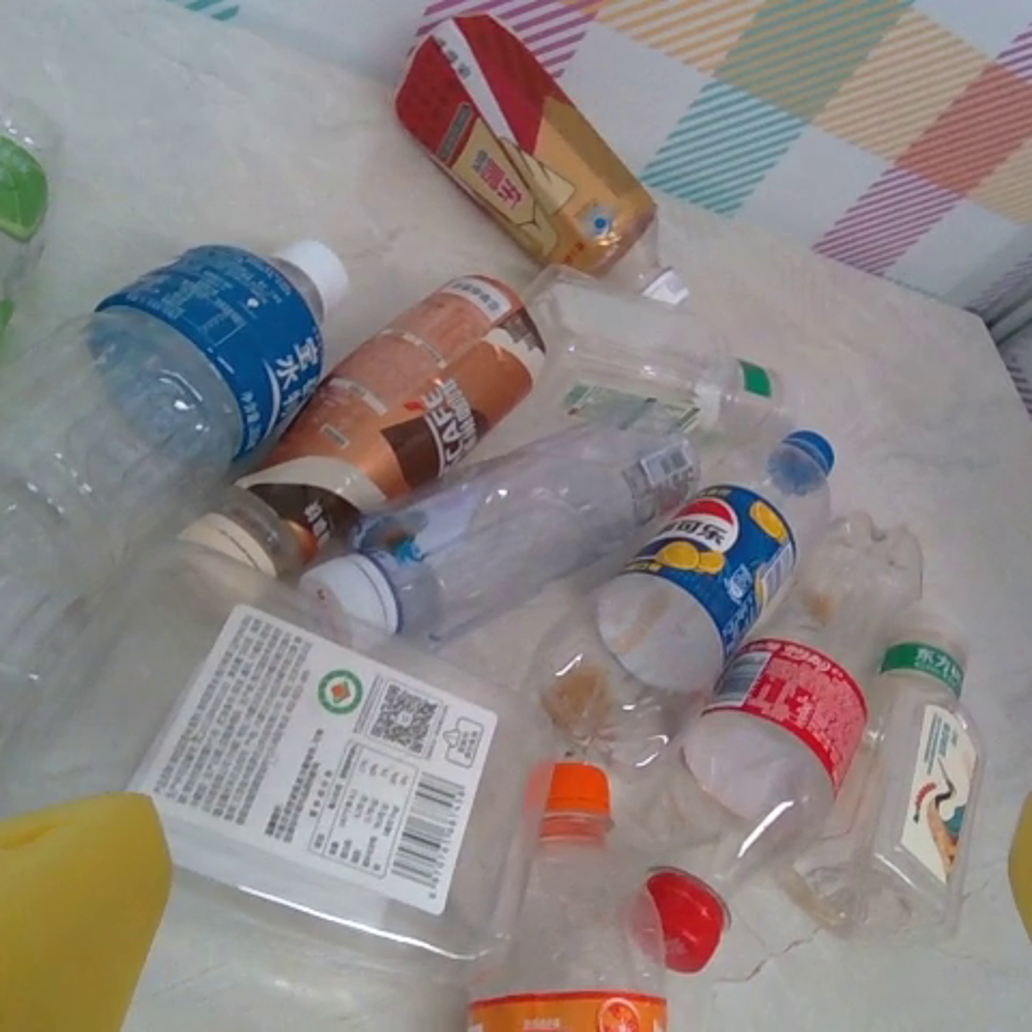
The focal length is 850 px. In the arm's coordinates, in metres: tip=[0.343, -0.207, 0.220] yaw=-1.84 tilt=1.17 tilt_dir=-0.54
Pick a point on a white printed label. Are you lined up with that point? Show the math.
White printed label: pixel (299, 751)
Going straight down, the gripper lands at: (201, 1016)
Gap right in the image ≈ 0.001 m
Gap up in the image ≈ 0.057 m
Image right, in the arm's axes = (cos(yaw), sin(yaw)) = (cos(-1.84), sin(-1.84)) = (-0.266, -0.964)
Image up, in the arm's axes = (-sin(yaw), cos(yaw)) = (0.964, -0.266)
Move = gap right * image right + gap up * image up = 0.001 * (-0.266, -0.964) + 0.057 * (0.964, -0.266) = (0.055, -0.016) m
Goal = tip + move = (0.343, -0.207) + (0.055, -0.016) = (0.398, -0.223) m
Length of the move = sqrt(0.055^2 + (-0.016)^2) = 0.057 m
Lined up (within 0.02 m)? 0.057 >= 0.02, so no
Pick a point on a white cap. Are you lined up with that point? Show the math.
White cap: pixel (308, 256)
Going straight down, the gripper lands at: (201, 1016)
Gap right in the image ≈ -0.034 m (as if seen from straight overhead; perspective puts the point's pixel right of the landing spot)
Gap up in the image ≈ 0.243 m
Image right, in the arm's axes = (cos(yaw), sin(yaw)) = (cos(-1.84), sin(-1.84)) = (-0.266, -0.964)
Image up, in the arm's axes = (-sin(yaw), cos(yaw)) = (0.964, -0.266)
Move = gap right * image right + gap up * image up = -0.034 * (-0.266, -0.964) + 0.243 * (0.964, -0.266) = (0.243, -0.032) m
Goal = tip + move = (0.343, -0.207) + (0.243, -0.032) = (0.586, -0.239) m
Length of the move = sqrt(0.243^2 + (-0.032)^2) = 0.245 m
Lined up (within 0.02 m)? 0.245 >= 0.02, so no
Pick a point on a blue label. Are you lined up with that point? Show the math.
Blue label: pixel (218, 295)
Going straight down, the gripper lands at: (201, 1016)
Gap right in the image ≈ -0.057 m (as if seen from straight overhead; perspective puts the point's pixel right of the landing spot)
Gap up in the image ≈ 0.190 m
Image right, in the arm's axes = (cos(yaw), sin(yaw)) = (cos(-1.84), sin(-1.84)) = (-0.266, -0.964)
Image up, in the arm's axes = (-sin(yaw), cos(yaw)) = (0.964, -0.266)
Move = gap right * image right + gap up * image up = -0.057 * (-0.266, -0.964) + 0.190 * (0.964, -0.266) = (0.198, 0.004) m
Goal = tip + move = (0.343, -0.207) + (0.198, 0.004) = (0.541, -0.203) m
Length of the move = sqrt(0.198^2 + 0.004^2) = 0.198 m
Lined up (within 0.02 m)? 0.198 >= 0.02, so no
